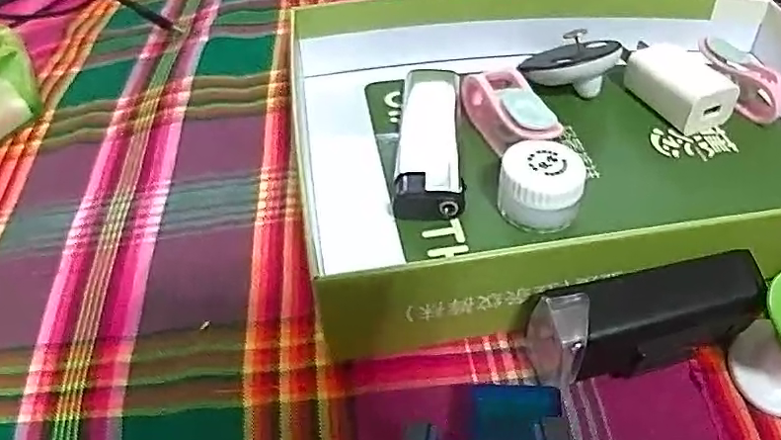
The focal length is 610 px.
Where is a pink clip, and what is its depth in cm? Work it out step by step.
Location: (505, 106)
Endpoints: (479, 132), (533, 90)
Size in pixels = sqrt((533 - 479)^2 + (132 - 90)^2) = 68 px
Physical size: about 2.5 cm
Depth = focal length * physical size / size in pixels = 610 * 2.5 / 68 = 22.4 cm
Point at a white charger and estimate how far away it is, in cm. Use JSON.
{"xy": [674, 79], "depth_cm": 22.9}
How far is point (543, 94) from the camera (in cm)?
24.5
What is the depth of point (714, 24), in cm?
27.4
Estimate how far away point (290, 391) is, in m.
0.155
